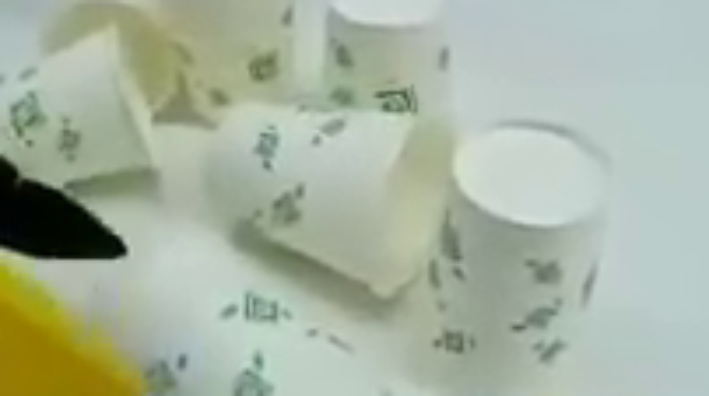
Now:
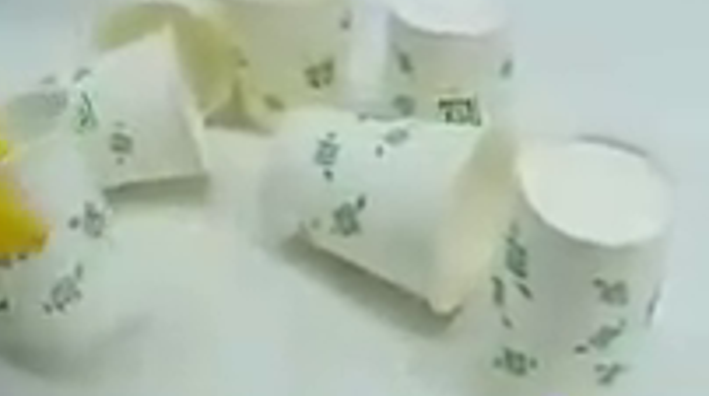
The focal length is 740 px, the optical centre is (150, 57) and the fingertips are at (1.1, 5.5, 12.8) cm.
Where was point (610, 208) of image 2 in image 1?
[544, 191]
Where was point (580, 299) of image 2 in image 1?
[515, 280]
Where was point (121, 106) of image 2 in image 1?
[68, 104]
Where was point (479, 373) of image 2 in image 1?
[420, 353]
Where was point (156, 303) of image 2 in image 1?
[103, 293]
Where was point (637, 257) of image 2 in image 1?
[570, 238]
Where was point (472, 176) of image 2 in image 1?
[408, 164]
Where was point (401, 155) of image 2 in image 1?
[338, 145]
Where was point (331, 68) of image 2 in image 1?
[274, 62]
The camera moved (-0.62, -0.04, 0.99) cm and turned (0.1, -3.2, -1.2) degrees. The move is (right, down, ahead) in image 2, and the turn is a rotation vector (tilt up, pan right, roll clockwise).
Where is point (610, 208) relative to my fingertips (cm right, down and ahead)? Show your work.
Same point in image 1: (544, 191)
Lens distortion: too large to triangulate
Depth ~ 18.6 cm
Right of the camera ~ 13.7 cm
Down from the camera ~ 4.5 cm
From the fingertips = (right, down, depth) - fingertips = (13.7, 4.5, 18.6) - (1.1, 5.5, 12.8) = (12.6, -1.0, 5.8) cm
Between the fingers? no
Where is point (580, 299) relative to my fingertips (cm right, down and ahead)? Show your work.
Same point in image 1: (515, 280)
Lens distortion: too large to triangulate
Depth ~ 18.3 cm
Right of the camera ~ 12.7 cm
Down from the camera ~ 7.1 cm
From the fingertips = (right, down, depth) - fingertips = (12.7, 7.1, 18.3) - (1.1, 5.5, 12.8) = (11.6, 1.6, 5.5) cm
Between the fingers? no
